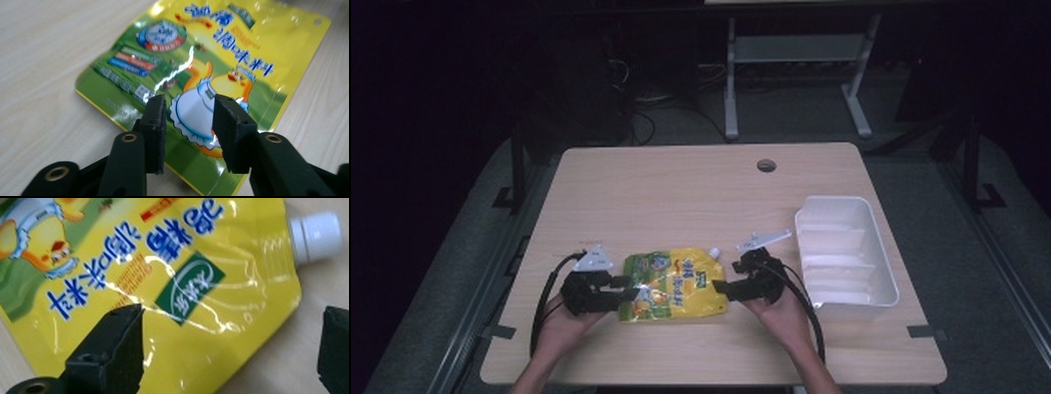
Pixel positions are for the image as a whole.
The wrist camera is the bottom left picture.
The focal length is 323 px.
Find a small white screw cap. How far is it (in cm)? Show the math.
Location: (316, 237)
Edges: (292, 244), (342, 233)
Size in the image = √((342 - 292)² + (244 - 233)²) = 51 px
Actual size ≈ 2.3 cm
Depth = focal length × actual size / size in the image = 323 × 2.3 / 51 = 14.6 cm
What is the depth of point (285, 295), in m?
0.145
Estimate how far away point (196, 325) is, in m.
0.143
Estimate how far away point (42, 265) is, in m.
0.174
